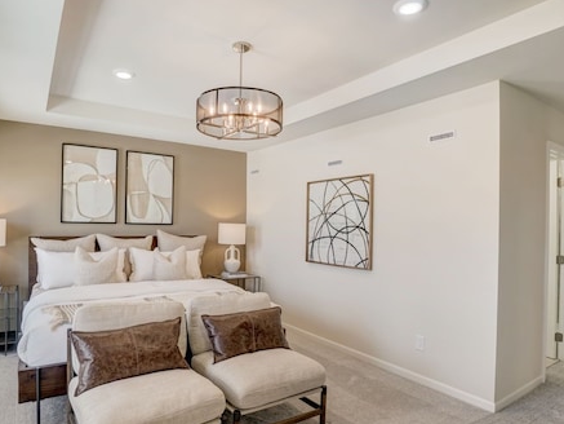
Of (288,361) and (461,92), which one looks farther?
(461,92)

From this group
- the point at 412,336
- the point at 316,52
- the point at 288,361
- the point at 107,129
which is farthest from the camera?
the point at 107,129

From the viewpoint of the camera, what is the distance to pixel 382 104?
3.56m

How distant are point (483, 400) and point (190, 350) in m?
2.27

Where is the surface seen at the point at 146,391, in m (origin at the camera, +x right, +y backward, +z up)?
(-0.72, -1.93, -0.95)

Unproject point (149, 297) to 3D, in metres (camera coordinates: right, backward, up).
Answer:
(-1.20, -3.30, -0.77)

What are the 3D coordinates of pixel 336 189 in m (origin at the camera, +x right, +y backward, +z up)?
(0.59, -4.29, 0.24)

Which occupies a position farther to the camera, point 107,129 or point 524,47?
point 107,129

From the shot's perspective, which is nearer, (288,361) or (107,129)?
(288,361)

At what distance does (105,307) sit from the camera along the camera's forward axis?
2254 millimetres

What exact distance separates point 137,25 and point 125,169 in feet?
8.43

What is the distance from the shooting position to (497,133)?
2.98m

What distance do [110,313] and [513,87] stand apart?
11.0ft

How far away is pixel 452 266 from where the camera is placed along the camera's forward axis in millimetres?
3249

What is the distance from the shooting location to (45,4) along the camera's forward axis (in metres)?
1.98

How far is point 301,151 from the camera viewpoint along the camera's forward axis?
484 centimetres

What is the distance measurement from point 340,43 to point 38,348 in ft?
9.69

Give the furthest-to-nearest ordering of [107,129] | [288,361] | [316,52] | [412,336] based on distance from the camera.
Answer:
[107,129] → [412,336] → [316,52] → [288,361]

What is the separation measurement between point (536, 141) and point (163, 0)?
3.12 metres

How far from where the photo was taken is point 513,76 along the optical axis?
294 cm

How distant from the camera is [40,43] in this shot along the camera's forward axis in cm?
240

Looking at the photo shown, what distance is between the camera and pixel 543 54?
2578 mm

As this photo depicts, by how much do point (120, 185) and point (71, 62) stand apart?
76.2 inches
